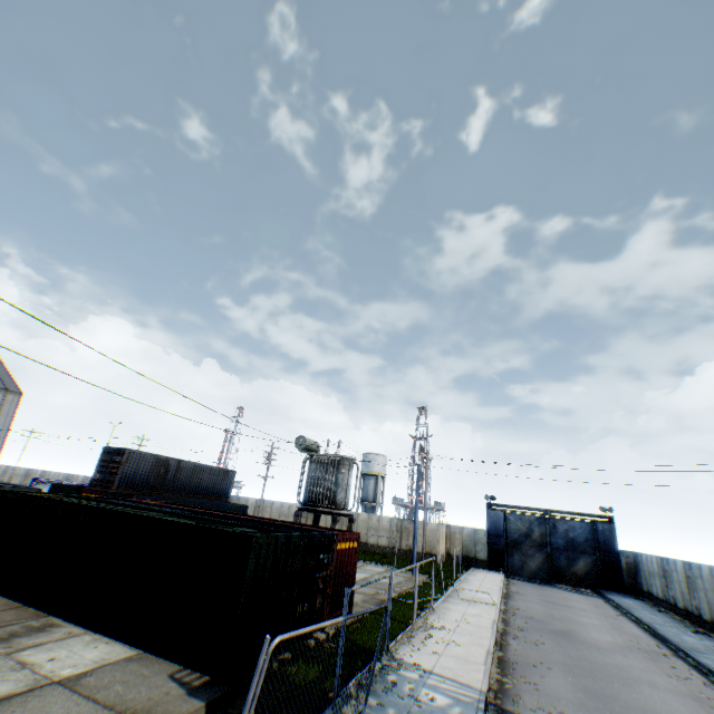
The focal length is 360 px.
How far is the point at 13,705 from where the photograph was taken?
641 centimetres

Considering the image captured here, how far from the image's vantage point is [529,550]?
34.5m

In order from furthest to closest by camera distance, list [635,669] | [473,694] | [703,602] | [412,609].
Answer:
1. [703,602]
2. [412,609]
3. [635,669]
4. [473,694]

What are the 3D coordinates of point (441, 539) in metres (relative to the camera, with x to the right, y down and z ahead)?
(8.33, 18.04, 35.31)

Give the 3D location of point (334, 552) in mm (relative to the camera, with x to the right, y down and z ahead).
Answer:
(-855, 7322, 13352)

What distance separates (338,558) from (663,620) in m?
21.8

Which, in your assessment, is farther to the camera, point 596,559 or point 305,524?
point 596,559

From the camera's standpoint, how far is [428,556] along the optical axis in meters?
34.4

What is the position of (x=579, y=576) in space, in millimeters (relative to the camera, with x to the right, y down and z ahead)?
(20203, 19899, 32406)

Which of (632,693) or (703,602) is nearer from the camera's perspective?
(632,693)

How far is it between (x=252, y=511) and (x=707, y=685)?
4022 centimetres

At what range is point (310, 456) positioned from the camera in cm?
2031

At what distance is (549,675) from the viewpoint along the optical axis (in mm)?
11438

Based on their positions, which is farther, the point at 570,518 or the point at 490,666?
the point at 570,518

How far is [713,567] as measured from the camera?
1886cm

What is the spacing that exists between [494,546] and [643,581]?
11.6 metres

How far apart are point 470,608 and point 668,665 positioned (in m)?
7.69

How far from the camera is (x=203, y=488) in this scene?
3219 cm

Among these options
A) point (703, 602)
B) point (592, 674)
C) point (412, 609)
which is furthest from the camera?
point (703, 602)

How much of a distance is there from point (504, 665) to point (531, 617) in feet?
29.3

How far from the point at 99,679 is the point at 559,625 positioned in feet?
65.1

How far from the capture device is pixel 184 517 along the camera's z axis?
13219 mm

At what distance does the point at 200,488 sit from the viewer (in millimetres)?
31828
